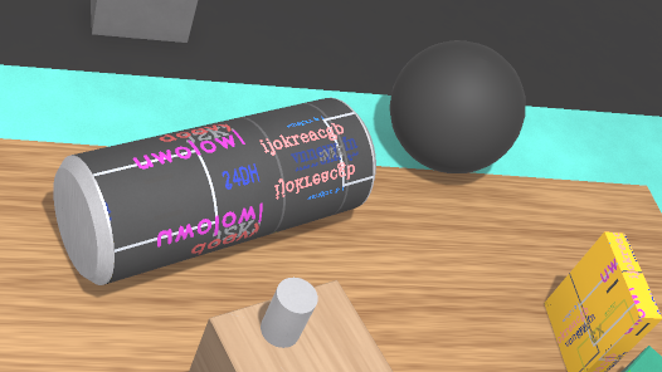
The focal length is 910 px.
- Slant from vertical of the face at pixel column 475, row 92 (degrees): 54 degrees
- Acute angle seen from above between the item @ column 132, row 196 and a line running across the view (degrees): 33 degrees
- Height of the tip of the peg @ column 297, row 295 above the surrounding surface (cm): 2 cm
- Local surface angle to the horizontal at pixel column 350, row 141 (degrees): 26 degrees
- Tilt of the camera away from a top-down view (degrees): 45 degrees
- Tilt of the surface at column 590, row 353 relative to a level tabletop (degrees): 90 degrees
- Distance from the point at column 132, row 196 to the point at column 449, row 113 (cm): 16 cm
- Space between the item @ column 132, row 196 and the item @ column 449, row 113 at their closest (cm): 4 cm
